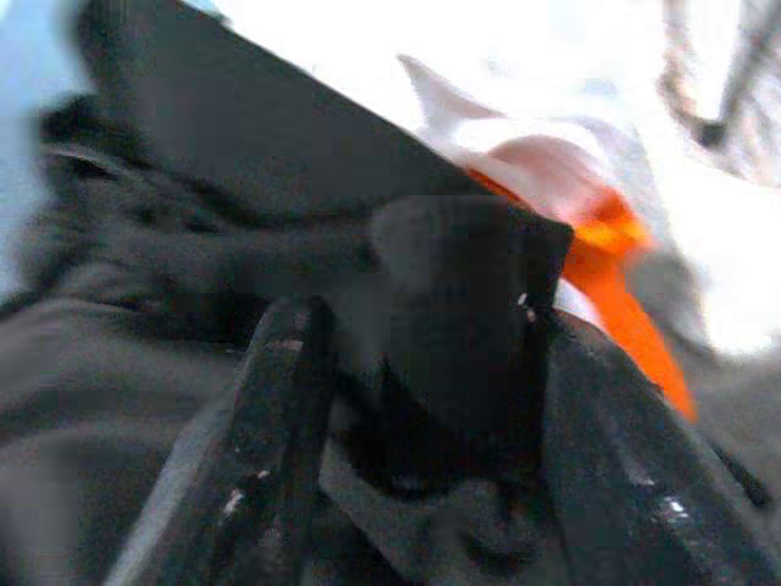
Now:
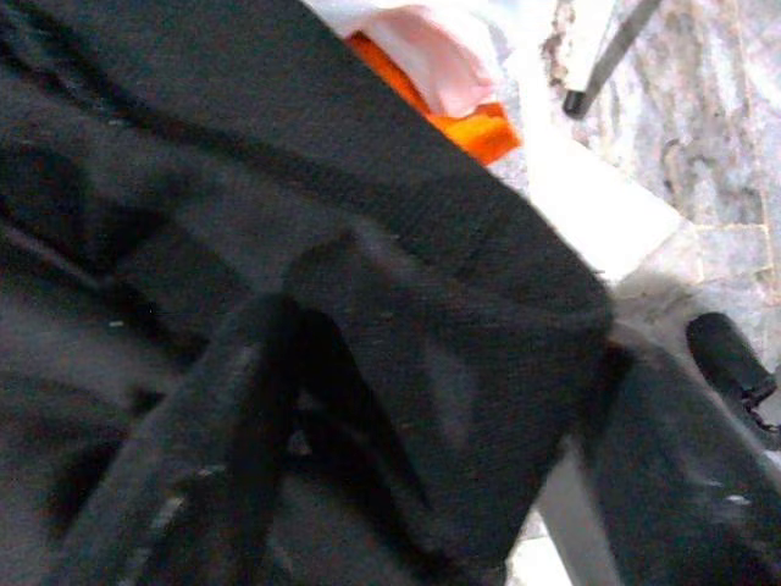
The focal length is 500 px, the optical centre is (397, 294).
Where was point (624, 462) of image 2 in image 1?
on the gripper
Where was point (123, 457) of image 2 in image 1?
on the gripper
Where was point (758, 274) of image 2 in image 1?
out of view
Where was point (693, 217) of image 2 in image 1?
out of view
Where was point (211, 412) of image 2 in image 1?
on the gripper
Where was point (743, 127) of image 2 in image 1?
out of view
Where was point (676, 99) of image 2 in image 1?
out of view
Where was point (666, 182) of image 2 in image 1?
out of view
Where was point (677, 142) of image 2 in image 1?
out of view
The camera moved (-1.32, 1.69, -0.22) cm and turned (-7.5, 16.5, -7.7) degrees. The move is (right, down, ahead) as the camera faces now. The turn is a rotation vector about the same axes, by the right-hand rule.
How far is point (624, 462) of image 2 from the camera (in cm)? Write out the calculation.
Same point in image 1: it moves with the camera, so can't triangulate
Depth ~ 7.4 cm
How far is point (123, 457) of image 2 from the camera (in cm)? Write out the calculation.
Same point in image 1: it moves with the camera, so can't triangulate
Depth ~ 6.2 cm
